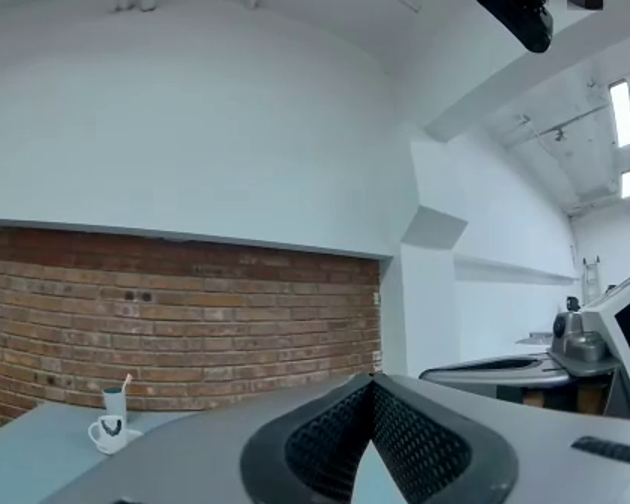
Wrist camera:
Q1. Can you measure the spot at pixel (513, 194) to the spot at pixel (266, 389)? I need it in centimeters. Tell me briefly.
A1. About 296.7 cm apart.

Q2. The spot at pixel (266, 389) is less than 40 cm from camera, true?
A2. No

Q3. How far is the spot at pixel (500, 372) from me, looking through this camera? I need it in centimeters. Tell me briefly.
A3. 10.4 cm from the camera.

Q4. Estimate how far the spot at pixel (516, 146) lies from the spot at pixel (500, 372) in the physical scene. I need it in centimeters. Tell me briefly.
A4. They're about 335.0 cm apart.

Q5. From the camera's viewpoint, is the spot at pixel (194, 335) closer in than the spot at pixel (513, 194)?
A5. Yes

